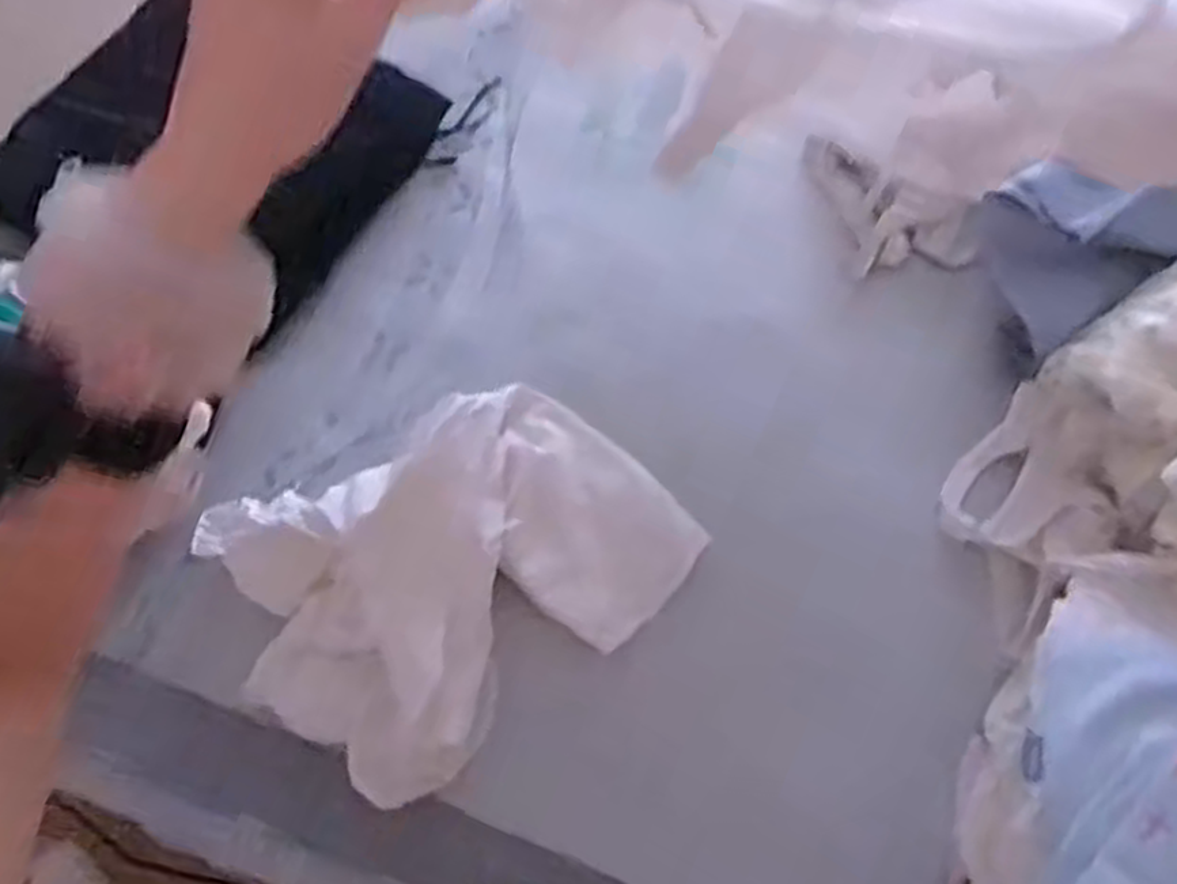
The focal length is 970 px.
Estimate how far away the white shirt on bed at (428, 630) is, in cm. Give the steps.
Endpoints: (252, 702), (596, 428)
Physical size ≈ 32.4 cm
Apparent size = √((596 - 252)² + (702 - 428)²) = 440 px
Distance from the camera = focal length × physical size / apparent size = 970 × 32.4 / 440 = 71.4 cm
